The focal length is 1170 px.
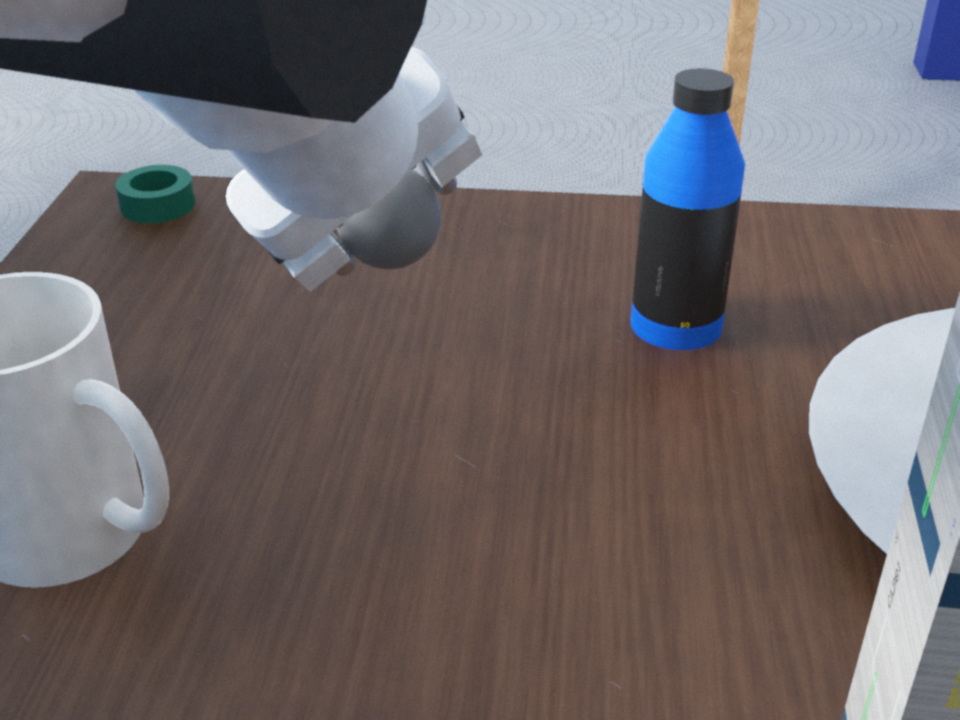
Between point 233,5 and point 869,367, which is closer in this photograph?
point 233,5

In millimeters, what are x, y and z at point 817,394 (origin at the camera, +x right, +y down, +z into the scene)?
(170, 17, 590)

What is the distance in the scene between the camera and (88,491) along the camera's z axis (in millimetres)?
498

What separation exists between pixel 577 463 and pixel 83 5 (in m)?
0.402

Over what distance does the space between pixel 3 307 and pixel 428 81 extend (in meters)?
0.236

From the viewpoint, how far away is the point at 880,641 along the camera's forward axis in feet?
1.317

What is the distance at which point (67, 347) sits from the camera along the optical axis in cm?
46.4

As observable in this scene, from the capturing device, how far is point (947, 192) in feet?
7.904

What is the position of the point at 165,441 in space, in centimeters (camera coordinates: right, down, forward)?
(-16.0, 4.1, 59.6)

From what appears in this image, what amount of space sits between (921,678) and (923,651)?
1.2cm

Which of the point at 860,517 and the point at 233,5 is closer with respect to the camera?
the point at 233,5

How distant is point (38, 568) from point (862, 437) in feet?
1.277

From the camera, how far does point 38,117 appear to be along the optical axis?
2.727m

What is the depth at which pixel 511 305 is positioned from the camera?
0.700 metres

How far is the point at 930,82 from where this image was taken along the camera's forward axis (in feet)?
9.491

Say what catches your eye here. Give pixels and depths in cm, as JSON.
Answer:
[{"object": "bottle", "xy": [688, 216], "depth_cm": 61.3}]

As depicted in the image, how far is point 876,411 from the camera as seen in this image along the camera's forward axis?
59.5cm

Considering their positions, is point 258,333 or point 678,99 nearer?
point 678,99
